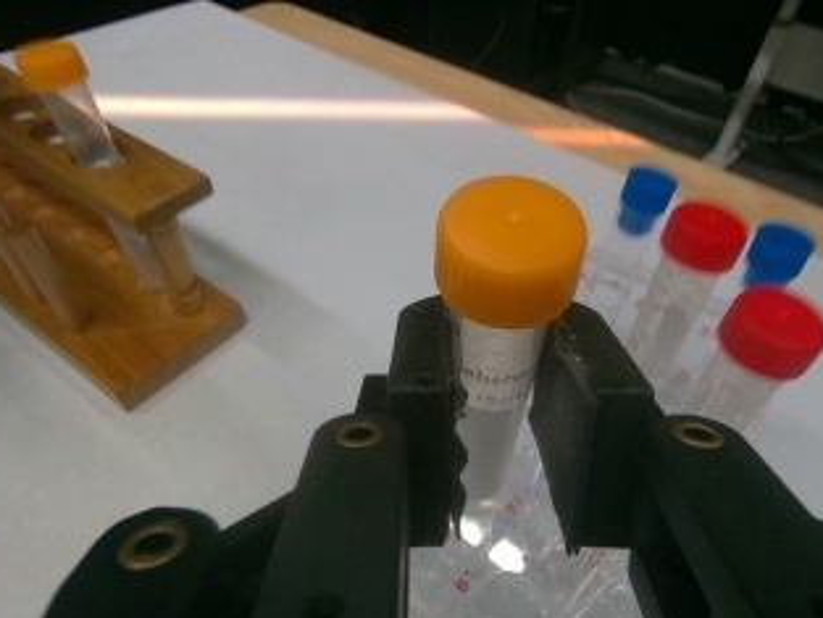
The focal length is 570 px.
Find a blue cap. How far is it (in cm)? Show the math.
Position in the image: (650, 185)
Endpoints: (629, 233), (657, 168)
Apparent size = sqrt((657 - 629)**2 + (233 - 168)**2) = 71 px
Physical size ~ 2.3 cm
Distance = focal length * physical size / apparent size = 570 * 2.3 / 71 = 18.5 cm
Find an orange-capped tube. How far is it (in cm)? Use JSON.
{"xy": [511, 235], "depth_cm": 6.4}
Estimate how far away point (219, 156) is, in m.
0.389
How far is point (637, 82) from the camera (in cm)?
198.4
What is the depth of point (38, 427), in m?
0.238
